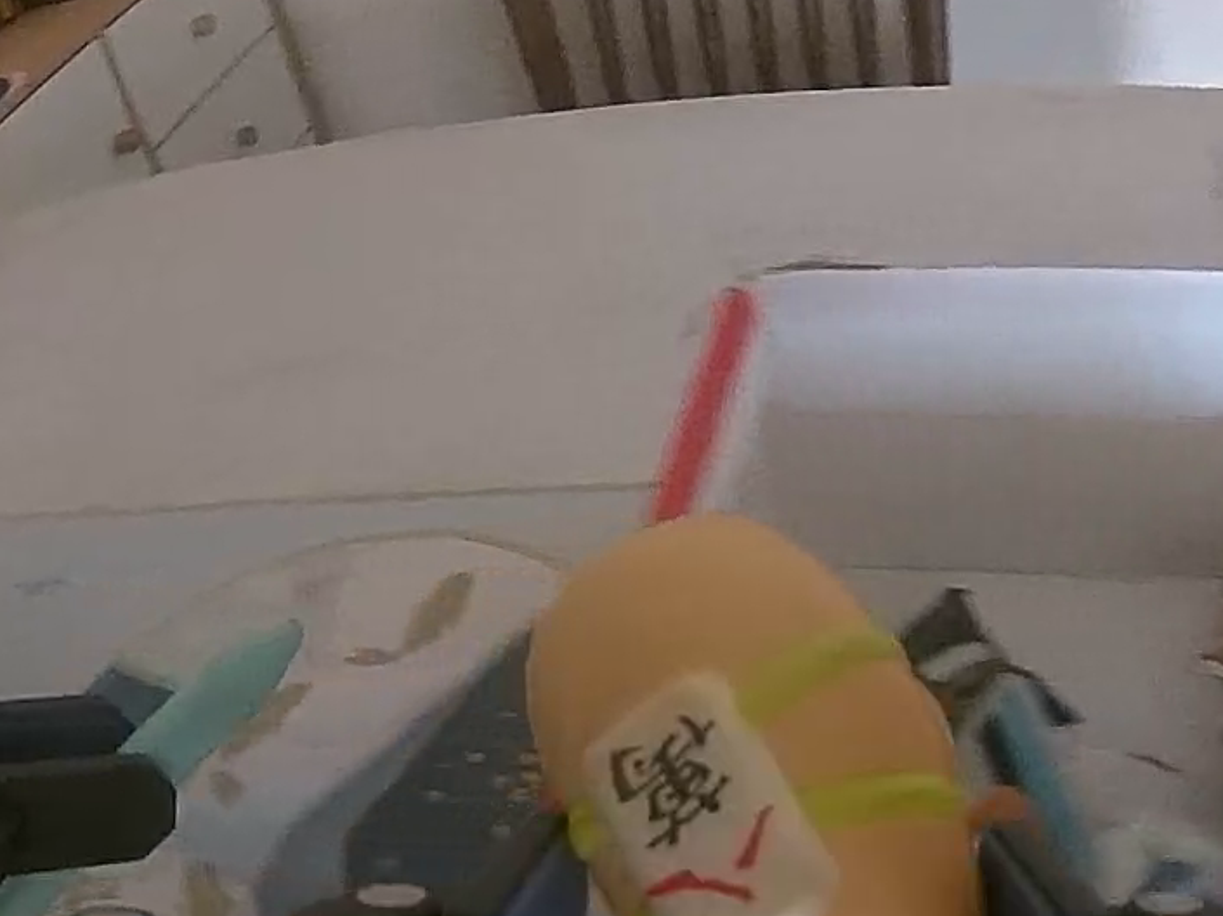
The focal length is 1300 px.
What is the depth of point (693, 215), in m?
0.579
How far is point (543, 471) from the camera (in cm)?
47.0
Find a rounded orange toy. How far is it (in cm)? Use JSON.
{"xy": [743, 746], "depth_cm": 12.4}
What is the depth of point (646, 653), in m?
0.134
